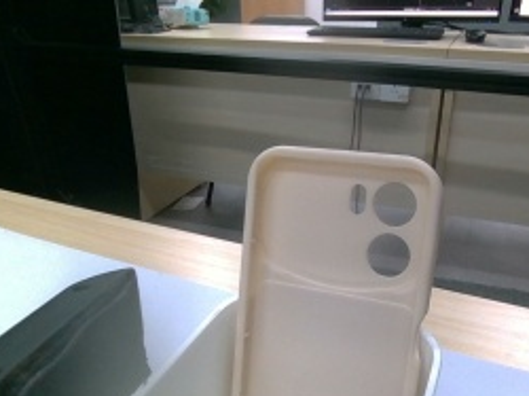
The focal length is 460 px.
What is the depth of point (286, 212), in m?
0.199
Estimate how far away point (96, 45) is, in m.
1.189
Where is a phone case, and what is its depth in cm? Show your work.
Pixel: (341, 234)
Edge pixels: (237, 323), (420, 338)
Span in pixels = sqrt((420 - 237)**2 + (338 - 323)**2) = 184 px
Real span ~ 8.0 cm
Distance from the camera = focal length * real span / span in pixels = 460 * 8.0 / 184 = 20.0 cm
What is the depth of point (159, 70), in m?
1.540
